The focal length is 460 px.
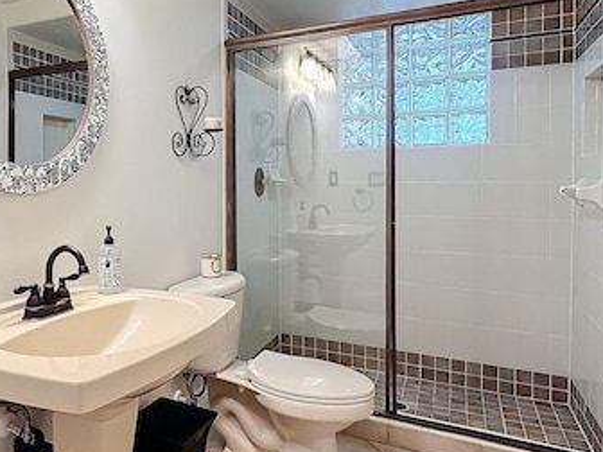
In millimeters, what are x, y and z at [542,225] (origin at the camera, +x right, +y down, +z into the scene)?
(1265, -22, 2704)

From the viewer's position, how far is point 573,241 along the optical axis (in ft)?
8.65

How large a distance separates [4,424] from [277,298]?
1.87 metres

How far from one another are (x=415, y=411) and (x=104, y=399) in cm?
189

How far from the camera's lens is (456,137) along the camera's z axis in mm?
2767

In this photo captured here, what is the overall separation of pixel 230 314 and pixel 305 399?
0.63m

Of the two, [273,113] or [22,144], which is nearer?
[22,144]

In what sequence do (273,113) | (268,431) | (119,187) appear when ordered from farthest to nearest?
1. (273,113)
2. (268,431)
3. (119,187)

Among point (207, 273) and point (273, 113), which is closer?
point (207, 273)

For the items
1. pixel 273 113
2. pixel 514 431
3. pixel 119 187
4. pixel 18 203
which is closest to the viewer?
pixel 18 203

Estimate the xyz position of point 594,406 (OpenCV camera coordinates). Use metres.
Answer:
(1.25, 0.77, 2.30)

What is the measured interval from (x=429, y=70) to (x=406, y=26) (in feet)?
1.52

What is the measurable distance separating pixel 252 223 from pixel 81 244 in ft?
4.21

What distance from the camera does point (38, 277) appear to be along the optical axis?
4.14 feet

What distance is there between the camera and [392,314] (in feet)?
7.96

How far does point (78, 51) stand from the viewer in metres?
1.36

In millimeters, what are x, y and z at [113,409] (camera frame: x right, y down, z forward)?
(-431, 413, 1032)

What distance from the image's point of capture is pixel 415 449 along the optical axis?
2.21 metres

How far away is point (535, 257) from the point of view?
274 cm

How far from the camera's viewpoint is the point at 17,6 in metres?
1.15

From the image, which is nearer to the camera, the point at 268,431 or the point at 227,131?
the point at 268,431

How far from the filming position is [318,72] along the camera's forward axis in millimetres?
2704

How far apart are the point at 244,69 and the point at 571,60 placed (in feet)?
5.63
